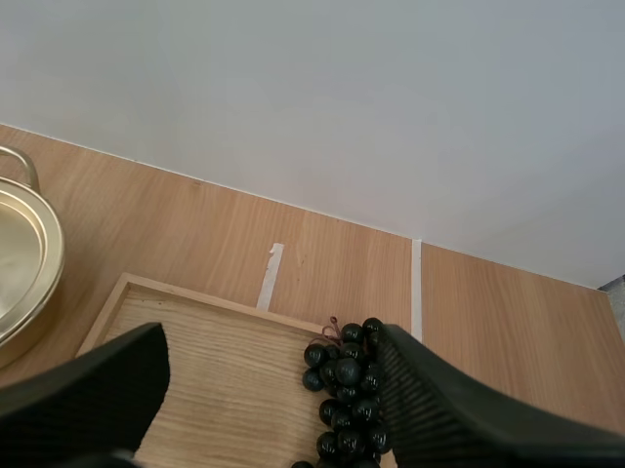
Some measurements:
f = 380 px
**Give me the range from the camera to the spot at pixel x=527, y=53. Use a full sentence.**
In this image, the depth of the spot at pixel x=527, y=53 is roughly 273 millimeters.

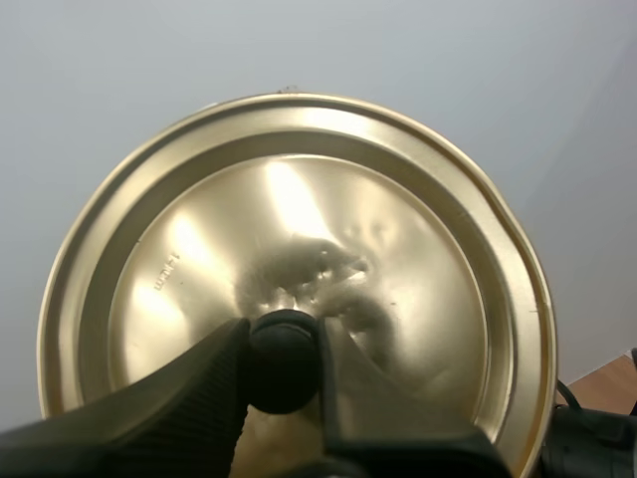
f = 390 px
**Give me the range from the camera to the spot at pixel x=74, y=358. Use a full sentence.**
In this image, the depth of the spot at pixel x=74, y=358 is roughly 134 millimeters.

